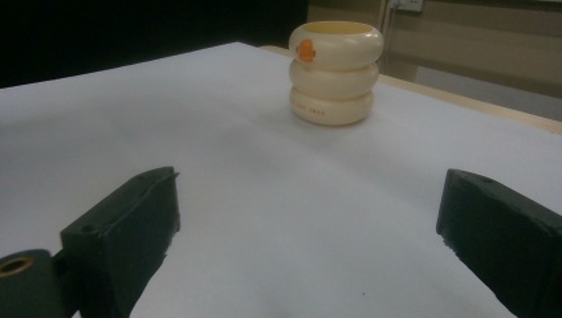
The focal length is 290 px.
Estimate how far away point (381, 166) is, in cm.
27.0
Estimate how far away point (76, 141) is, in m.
0.307
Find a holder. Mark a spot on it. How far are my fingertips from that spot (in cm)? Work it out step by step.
Where the fingertips would meet: at (303, 175), depth ≈ 11.2 cm
Holder: at (336, 64), depth ≈ 28.9 cm
Ahead = object depth - fingertip depth = 28.9 - 11.2 = 17.7 cm
Right of the fingertips ≈ 4.7 cm
Down from the fingertips ≈ -10.1 cm
Distance = √(ahead² + right² + down²) = √(17.7² + 4.7² + (-10.1)²) = 20.9 cm
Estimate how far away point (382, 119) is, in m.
0.345
